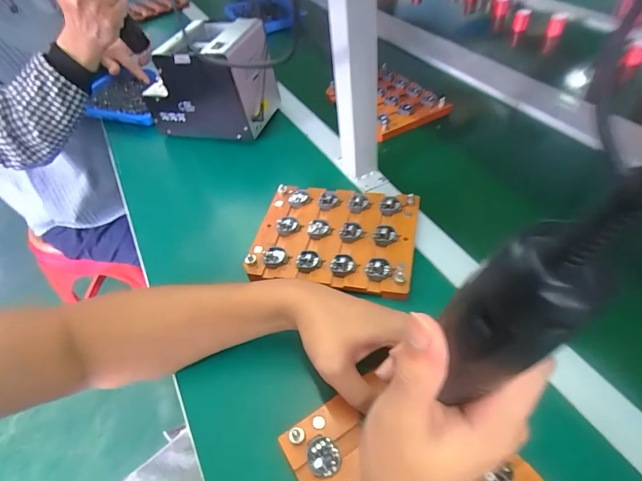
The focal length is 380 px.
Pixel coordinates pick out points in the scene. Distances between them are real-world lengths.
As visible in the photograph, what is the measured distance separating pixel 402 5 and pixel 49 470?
71.57 inches

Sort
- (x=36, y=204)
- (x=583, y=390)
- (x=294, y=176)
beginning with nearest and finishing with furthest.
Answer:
(x=583, y=390) < (x=294, y=176) < (x=36, y=204)

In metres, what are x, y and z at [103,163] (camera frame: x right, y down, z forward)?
(-0.453, -0.163, 0.814)

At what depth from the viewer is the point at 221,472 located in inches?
15.47

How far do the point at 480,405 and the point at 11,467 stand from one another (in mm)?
1409

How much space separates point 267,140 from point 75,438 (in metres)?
1.097

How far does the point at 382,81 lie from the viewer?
0.722 metres

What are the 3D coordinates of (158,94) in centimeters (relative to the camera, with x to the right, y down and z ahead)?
(-26.2, -23.8, 62.6)

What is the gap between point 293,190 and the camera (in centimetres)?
51.3

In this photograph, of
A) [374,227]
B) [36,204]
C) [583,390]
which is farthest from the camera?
[36,204]

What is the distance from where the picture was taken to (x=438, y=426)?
18.0 centimetres

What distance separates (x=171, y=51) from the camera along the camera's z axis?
55.2 centimetres

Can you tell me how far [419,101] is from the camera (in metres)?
0.665

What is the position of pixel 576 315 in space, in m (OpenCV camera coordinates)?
(0.076, 0.022, 0.109)

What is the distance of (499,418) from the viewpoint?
0.170 metres

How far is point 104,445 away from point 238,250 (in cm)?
91.8

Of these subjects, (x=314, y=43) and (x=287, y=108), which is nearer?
(x=287, y=108)

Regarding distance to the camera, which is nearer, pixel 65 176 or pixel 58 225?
pixel 65 176

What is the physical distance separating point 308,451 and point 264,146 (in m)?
0.468

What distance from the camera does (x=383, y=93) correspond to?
2.287 ft

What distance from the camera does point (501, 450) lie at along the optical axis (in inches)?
6.83

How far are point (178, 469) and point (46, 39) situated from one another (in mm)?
806
